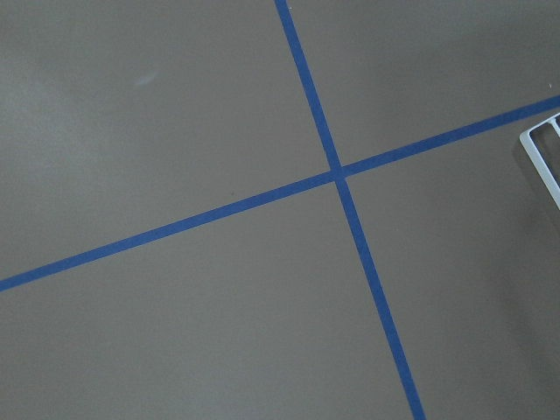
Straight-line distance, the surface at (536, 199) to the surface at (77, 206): 42.3 cm.
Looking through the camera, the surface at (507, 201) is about 35.7 cm away.
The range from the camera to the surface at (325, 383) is 36.6 cm.
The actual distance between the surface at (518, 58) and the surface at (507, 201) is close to 12.9 cm.
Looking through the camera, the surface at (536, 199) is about 35.4 cm away.
